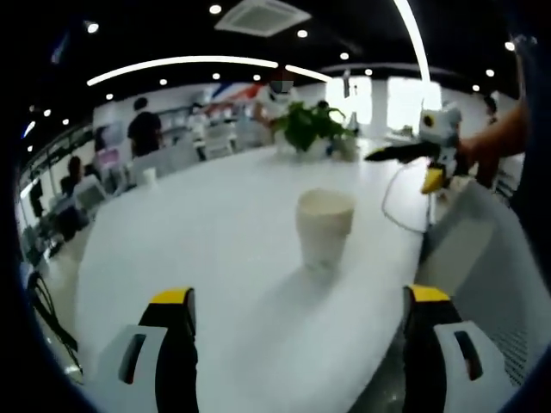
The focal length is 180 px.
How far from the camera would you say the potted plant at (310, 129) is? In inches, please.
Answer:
32.8 in
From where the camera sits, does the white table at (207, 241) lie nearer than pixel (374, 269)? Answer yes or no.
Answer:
no
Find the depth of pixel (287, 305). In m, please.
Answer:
0.234 m
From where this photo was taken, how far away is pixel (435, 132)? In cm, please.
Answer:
22.0 cm
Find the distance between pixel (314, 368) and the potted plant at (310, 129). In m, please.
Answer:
0.900 m
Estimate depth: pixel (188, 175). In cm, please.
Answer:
90.6 cm
